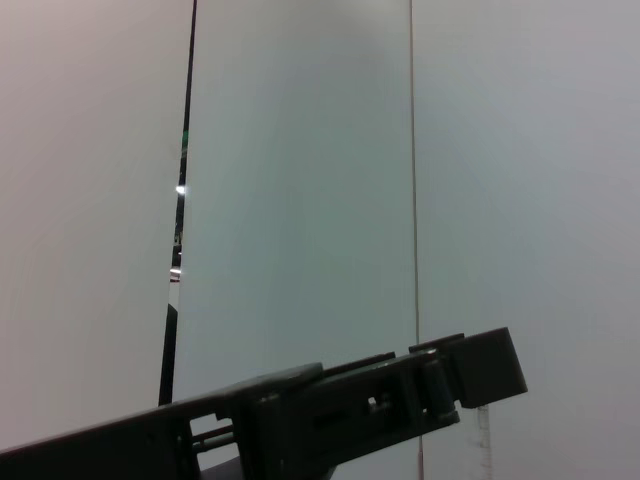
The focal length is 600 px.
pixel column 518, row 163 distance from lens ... 494 millimetres
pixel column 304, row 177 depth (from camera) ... 677 millimetres
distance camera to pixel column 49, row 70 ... 743 millimetres
